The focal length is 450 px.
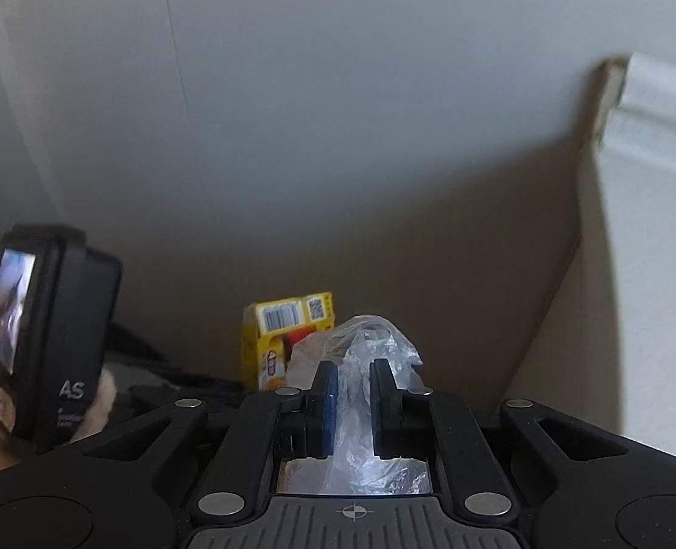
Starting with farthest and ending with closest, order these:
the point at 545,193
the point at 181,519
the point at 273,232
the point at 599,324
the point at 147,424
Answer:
the point at 273,232, the point at 545,193, the point at 599,324, the point at 147,424, the point at 181,519

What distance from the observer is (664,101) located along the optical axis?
0.219 metres

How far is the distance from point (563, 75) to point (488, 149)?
0.260ft

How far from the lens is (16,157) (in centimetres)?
51.5

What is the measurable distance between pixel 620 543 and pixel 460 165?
310mm

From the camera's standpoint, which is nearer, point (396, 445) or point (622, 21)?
point (396, 445)

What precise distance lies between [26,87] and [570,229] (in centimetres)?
59.6

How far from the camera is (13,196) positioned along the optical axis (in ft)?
1.928

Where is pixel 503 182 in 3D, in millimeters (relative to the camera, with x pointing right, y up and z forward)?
(124, 69, 321)

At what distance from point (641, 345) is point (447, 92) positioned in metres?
0.212

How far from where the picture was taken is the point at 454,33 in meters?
0.257

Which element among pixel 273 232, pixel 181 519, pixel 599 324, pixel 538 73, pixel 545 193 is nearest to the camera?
pixel 181 519

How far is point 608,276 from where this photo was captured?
7.20 inches

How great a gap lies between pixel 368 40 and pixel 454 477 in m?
0.289

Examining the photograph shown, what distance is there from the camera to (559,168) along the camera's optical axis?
0.296 meters

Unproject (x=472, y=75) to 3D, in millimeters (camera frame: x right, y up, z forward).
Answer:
(89, 133, 273)

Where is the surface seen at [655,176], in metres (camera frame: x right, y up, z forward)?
(0.199, 0.061, 0.231)

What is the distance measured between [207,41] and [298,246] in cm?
21.2

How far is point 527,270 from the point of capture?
1.214ft

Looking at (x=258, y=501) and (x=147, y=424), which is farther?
(x=147, y=424)

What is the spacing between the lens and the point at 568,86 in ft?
0.829

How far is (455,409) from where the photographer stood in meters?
0.089

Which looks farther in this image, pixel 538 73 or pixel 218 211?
pixel 218 211
